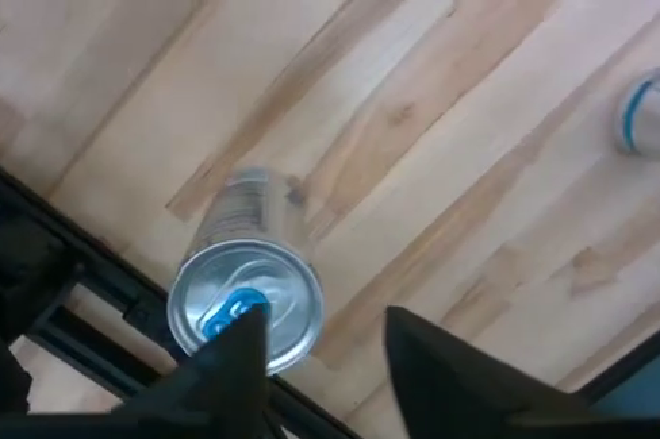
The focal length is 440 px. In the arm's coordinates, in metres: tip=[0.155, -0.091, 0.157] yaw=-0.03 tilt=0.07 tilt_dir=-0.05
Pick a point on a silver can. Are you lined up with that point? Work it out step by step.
Silver can: pixel (246, 269)
Going straight down, the gripper lands at: (311, 268)
Gap right in the picture ≈ -0.021 m
Gap up in the picture ≈ -0.001 m
Picture right, in the arm's axes = (cos(yaw), sin(yaw)) = (cos(-0.03), sin(-0.03)) = (1.000, -0.030)
Picture up, in the arm's axes = (-sin(yaw), cos(yaw)) = (0.030, 1.000)
Move = gap right * picture right + gap up * picture up = -0.021 * (1.000, -0.030) + (-0.001) * (0.030, 1.000) = (-0.021, 0.000) m
New position = tip + move = (0.155, -0.091) + (-0.021, 0.000) = (0.134, -0.091) m
Distance to move = sqrt((-0.021)^2 + 0.000^2) = 0.021 m
Lined up (within 0.02 m)? 0.021 >= 0.02, so no
